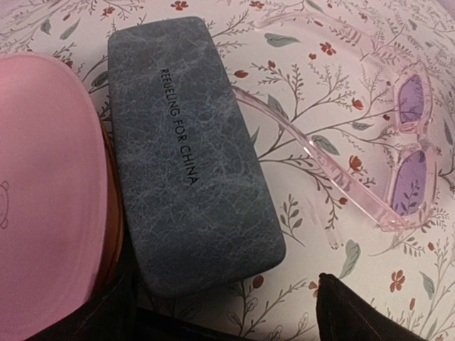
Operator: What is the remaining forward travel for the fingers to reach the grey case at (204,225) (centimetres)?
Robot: I'd say 1.7 centimetres.
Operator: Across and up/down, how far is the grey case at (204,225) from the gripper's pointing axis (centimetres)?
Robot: The sideways and vertical offset from the gripper's axis to the grey case at (204,225) is 0.9 centimetres left and 2.2 centimetres up.
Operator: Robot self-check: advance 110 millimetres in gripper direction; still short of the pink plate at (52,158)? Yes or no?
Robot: No
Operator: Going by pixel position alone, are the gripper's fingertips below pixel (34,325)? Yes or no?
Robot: No.
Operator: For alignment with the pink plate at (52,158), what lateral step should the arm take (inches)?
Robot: Roughly 3.9 inches left for the pink plate at (52,158).
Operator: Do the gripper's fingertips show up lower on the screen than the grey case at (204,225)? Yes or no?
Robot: Yes.
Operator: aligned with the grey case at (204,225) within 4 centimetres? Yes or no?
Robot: Yes
